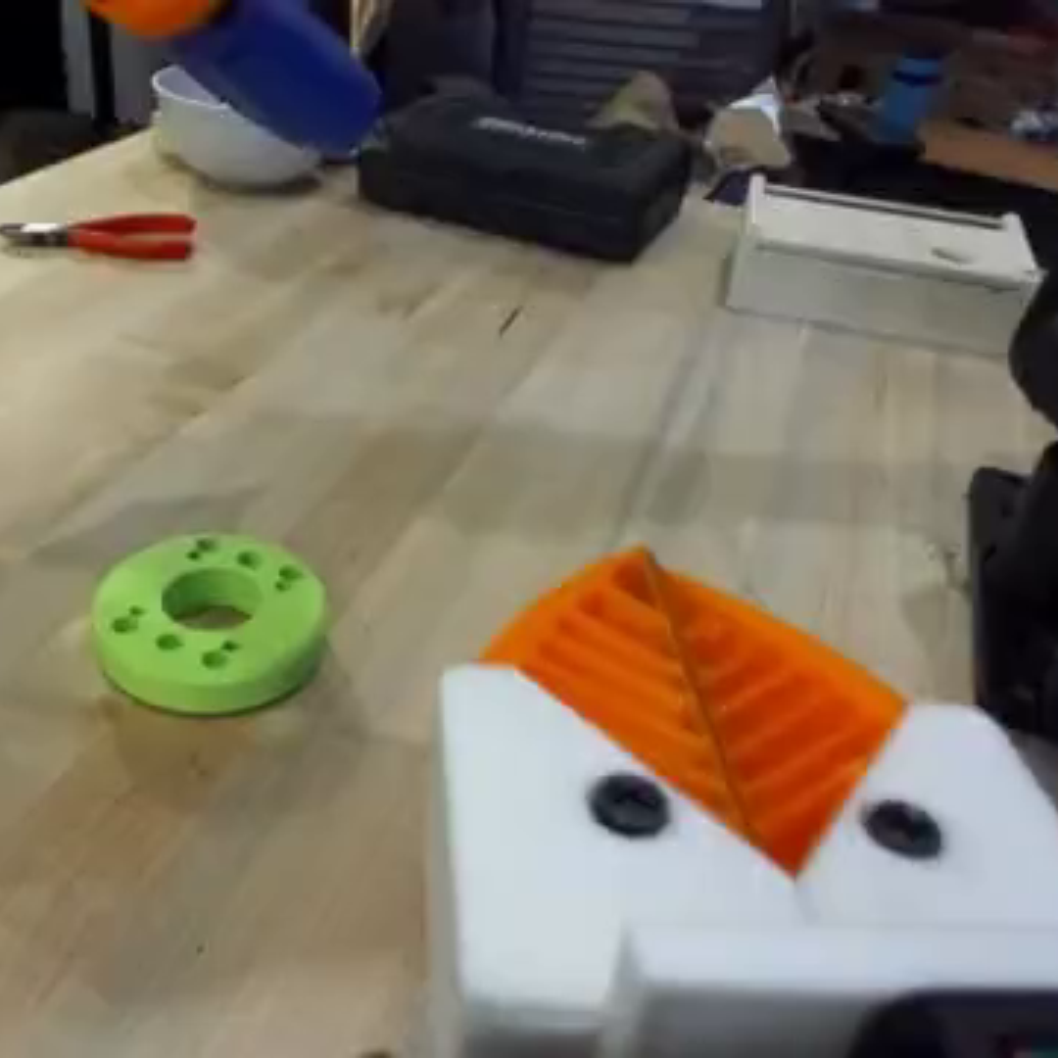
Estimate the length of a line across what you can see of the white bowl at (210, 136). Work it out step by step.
Actual span ≈ 11.6 cm
Edges: (156, 99), (288, 182)
Apparent span = √((288 − 156)² + (182 − 99)²) = 156 px
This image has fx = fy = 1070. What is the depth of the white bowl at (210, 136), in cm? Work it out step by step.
Depth = focal length × actual span / apparent span = 1070 × 11.6 / 156 = 79.6 cm
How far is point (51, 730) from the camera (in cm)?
37.5
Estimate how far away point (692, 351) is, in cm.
67.2
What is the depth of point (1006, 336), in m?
0.695
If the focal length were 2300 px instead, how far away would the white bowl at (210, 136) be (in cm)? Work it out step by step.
Depth = focal length × actual span / apparent span = 2300 × 11.6 / 156 = 171.0 cm
